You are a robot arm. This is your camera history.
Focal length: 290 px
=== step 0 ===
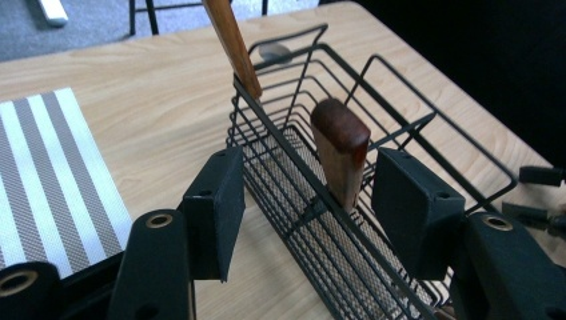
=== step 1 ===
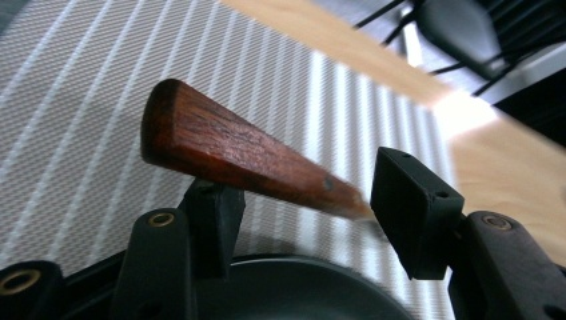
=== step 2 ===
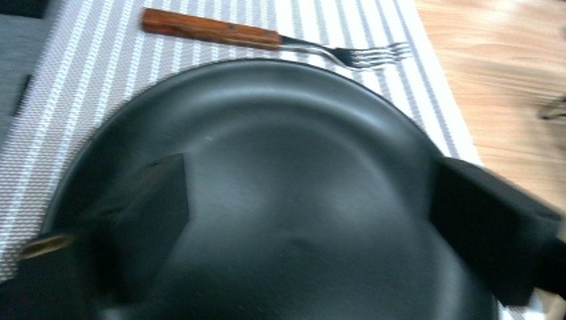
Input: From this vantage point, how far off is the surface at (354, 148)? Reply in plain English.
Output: 18.5 cm.
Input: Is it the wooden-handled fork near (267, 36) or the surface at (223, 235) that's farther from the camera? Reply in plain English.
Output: The wooden-handled fork near (267, 36) lies farther out.
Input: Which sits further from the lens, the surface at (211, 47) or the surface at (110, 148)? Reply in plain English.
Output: The surface at (211, 47), by depth.
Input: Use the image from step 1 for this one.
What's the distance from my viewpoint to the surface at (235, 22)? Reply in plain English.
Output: The depth is 19.6 cm.
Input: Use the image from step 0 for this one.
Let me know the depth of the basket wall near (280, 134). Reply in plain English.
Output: That's 16.5 cm.
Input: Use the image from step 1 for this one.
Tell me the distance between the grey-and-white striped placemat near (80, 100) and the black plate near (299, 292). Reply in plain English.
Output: 12.7 cm or so.
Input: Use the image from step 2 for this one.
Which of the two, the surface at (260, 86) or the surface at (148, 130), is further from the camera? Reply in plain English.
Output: The surface at (260, 86).
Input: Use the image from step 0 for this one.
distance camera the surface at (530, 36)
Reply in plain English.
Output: It's 97.7 cm away.
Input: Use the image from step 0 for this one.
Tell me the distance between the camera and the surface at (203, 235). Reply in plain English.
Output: It's about 7.3 cm away.
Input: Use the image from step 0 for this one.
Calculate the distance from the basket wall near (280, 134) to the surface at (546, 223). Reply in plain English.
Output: Around 32.1 cm.
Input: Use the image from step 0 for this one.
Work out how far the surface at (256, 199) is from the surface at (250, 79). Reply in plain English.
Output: 13.2 cm
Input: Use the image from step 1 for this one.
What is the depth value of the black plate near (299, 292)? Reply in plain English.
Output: I'd estimate 11.1 cm.
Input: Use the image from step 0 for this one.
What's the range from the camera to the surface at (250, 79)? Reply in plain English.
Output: 17.4 cm, roughly.
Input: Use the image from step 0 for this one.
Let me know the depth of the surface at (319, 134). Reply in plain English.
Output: 7.8 cm from the camera.
